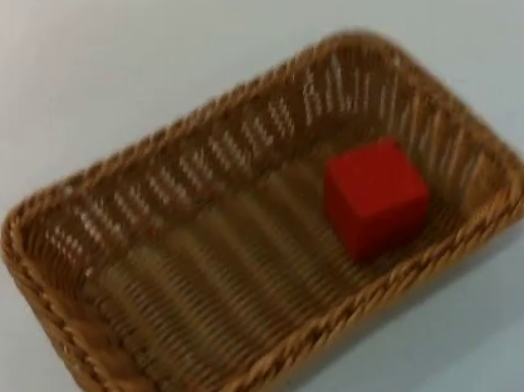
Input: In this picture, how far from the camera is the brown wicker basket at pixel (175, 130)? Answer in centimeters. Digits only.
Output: 50.0
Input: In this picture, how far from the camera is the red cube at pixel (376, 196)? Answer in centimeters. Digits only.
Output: 46.6
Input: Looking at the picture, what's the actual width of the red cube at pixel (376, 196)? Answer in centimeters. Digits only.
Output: 6.9
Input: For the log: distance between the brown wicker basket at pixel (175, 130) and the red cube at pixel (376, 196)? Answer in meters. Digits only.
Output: 0.142
